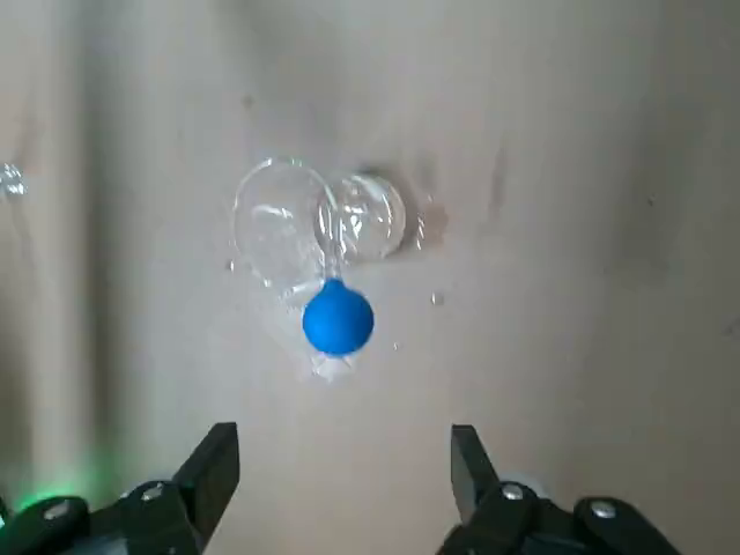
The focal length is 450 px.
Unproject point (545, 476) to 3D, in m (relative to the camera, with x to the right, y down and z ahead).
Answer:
(0.146, 0.167, 0.375)

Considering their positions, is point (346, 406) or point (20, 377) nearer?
point (346, 406)

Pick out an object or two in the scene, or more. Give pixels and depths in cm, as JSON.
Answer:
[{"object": "bulb", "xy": [338, 318], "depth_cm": 20.5}]

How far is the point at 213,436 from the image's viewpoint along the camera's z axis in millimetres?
127

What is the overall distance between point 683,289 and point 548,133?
0.483 feet

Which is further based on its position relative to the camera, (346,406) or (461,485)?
(346,406)

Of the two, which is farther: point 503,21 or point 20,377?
point 20,377

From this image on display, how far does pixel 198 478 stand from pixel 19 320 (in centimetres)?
80.9

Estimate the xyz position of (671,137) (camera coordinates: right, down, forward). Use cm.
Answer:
(20.4, -9.7, 30.2)

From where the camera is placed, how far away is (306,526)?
50.5 cm

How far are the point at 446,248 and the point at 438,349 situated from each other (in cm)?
9.2

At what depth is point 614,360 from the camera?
13.29 inches

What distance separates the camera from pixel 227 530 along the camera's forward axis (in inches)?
22.33

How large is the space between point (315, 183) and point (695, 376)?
1.143 feet

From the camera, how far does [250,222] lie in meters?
0.477

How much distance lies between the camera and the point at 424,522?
0.434 metres

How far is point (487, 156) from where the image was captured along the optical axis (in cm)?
35.8

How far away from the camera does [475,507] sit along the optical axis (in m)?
0.104
